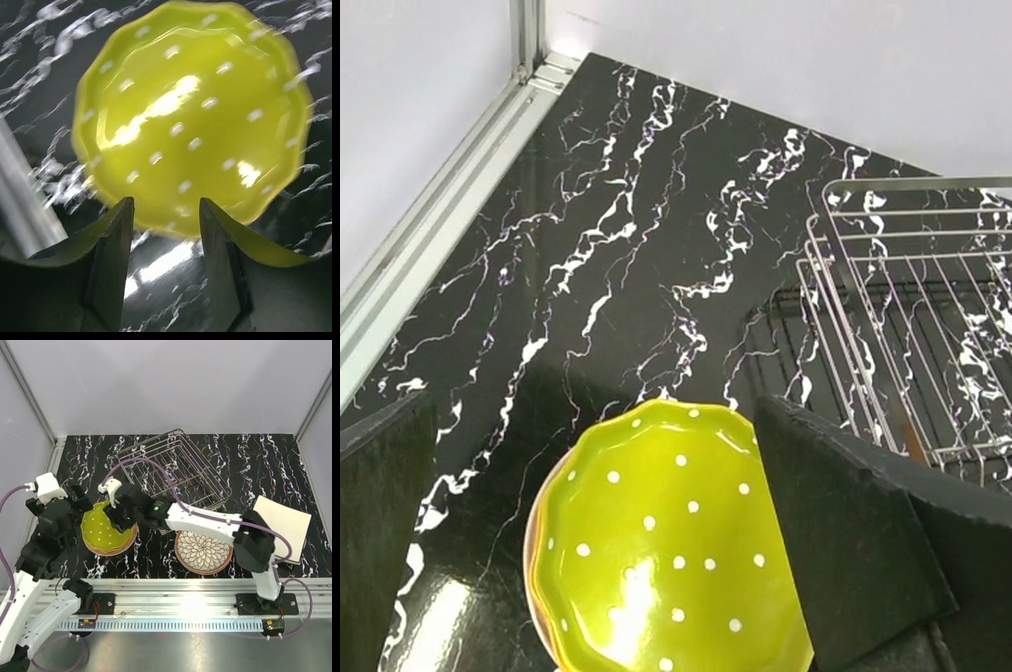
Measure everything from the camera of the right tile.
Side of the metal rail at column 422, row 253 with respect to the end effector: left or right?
left
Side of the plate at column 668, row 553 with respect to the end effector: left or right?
right
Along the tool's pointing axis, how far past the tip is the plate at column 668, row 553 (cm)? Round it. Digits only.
4
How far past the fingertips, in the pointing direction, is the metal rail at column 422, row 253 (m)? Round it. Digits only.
0.32
